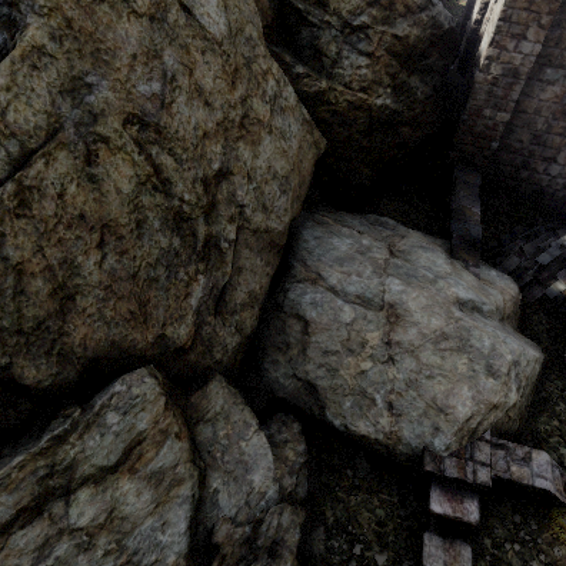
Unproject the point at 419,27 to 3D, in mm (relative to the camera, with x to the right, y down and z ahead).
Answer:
(3632, -6742, 11521)

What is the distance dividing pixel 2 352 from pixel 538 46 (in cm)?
1293

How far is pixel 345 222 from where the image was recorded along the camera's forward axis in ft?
39.9

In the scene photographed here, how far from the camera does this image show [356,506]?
8.54 metres

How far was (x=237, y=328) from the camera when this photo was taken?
903cm

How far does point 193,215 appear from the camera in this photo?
814 centimetres

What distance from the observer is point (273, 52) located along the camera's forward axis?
418 inches

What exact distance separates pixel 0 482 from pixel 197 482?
2563 mm

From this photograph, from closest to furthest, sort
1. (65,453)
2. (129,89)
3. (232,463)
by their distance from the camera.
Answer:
(65,453) < (129,89) < (232,463)

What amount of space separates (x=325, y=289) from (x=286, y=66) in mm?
5339

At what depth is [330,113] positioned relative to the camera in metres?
11.6

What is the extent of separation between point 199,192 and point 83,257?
7.68 feet

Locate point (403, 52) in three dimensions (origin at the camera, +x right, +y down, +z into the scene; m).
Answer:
(3.25, -6.15, 11.69)

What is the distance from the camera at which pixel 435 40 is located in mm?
12104

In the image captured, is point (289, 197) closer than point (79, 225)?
No

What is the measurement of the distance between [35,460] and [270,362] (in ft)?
15.7

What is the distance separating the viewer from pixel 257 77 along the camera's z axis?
9341 millimetres

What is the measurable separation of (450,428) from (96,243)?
22.3ft

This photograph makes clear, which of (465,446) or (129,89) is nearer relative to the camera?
(129,89)

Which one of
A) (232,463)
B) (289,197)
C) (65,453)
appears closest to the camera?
(65,453)

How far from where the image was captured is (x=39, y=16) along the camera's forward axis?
20.4 ft

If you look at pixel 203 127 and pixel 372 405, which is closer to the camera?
pixel 203 127

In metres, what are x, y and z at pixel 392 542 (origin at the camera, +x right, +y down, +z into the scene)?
(2.00, 4.65, 8.14)
